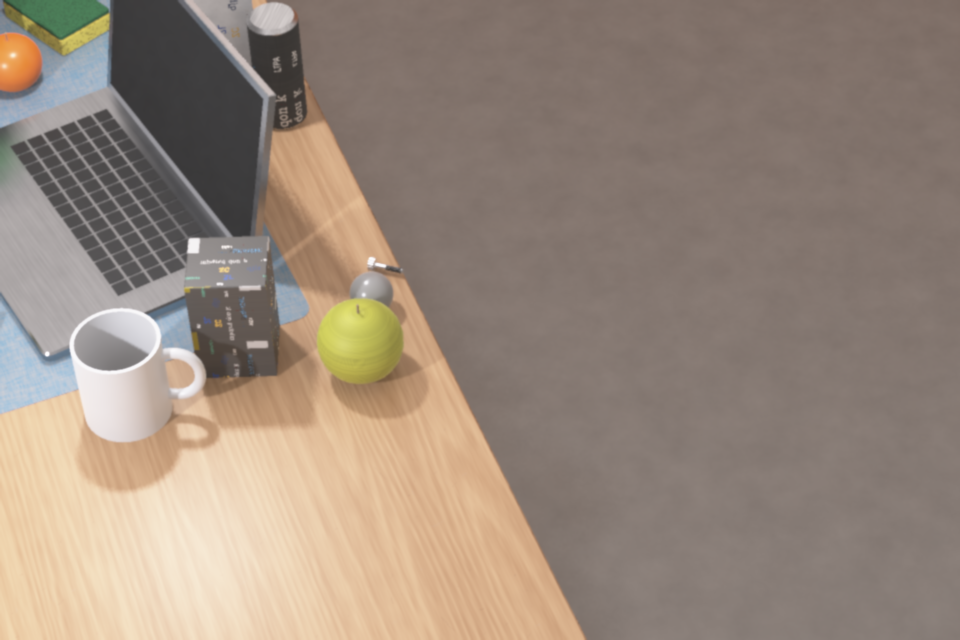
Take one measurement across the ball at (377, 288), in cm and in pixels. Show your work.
Actual size: about 4.0 cm
Endpoints: (352, 283), (393, 292)
Apparent size = sqrt((393 - 352)^2 + (292 - 283)^2) = 42 px
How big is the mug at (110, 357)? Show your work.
Actual size: about 11.9 cm
Endpoints: (79, 325), (168, 418)
Apparent size = sqrt((168 - 79)^2 + (418 - 325)^2) = 129 px
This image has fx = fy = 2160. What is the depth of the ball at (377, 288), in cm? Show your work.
Depth = focal length * actual size / apparent size = 2160 * 4.0 / 42 = 205.7 cm
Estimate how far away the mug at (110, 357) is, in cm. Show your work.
Depth = focal length * actual size / apparent size = 2160 * 11.9 / 129 = 199.3 cm
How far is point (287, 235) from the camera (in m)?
2.179
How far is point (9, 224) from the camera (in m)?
2.180
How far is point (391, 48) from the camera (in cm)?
377.9
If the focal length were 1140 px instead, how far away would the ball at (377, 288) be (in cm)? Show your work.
Depth = focal length * actual size / apparent size = 1140 * 4.0 / 42 = 108.6 cm
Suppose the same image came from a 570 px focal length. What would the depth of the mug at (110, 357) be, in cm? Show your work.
Depth = focal length * actual size / apparent size = 570 * 11.9 / 129 = 52.6 cm
